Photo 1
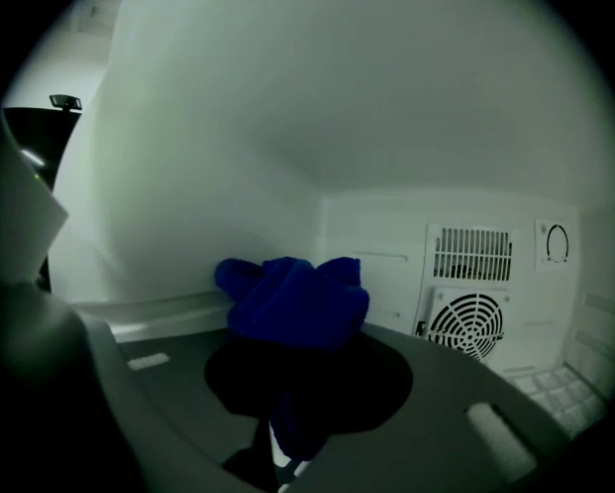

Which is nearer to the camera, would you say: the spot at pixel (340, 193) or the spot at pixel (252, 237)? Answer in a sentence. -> Comparing the spot at pixel (340, 193) and the spot at pixel (252, 237), the smaller distance from the camera belongs to the spot at pixel (252, 237).
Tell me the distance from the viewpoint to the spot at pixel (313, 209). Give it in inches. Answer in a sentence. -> In camera coordinates, the spot at pixel (313, 209) has a depth of 6.5 inches.
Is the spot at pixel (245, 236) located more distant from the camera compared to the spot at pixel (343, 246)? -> No
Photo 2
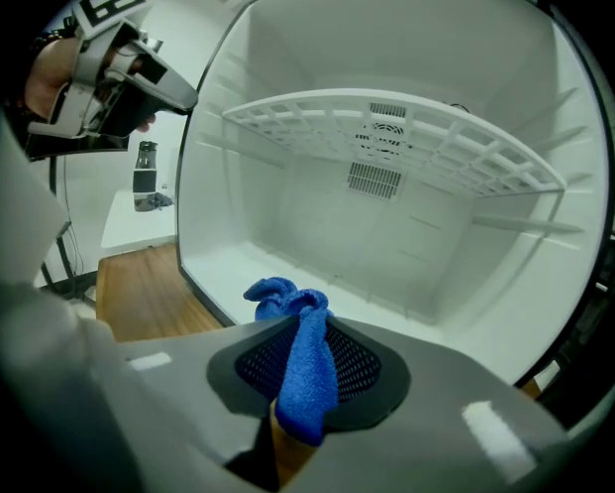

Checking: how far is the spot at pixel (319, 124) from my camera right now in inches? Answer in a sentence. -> The spot at pixel (319, 124) lies at roughly 5.4 inches from the camera.
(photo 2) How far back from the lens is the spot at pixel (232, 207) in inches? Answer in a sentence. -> The spot at pixel (232, 207) is at a depth of 8.9 inches.
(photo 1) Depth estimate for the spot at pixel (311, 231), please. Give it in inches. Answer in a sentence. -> The depth of the spot at pixel (311, 231) is 6.5 inches.
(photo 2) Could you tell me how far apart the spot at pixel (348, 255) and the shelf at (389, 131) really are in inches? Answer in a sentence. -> The shelf at (389, 131) lies at a distance from the spot at pixel (348, 255) of about 8.5 inches.
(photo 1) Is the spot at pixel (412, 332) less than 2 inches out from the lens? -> No
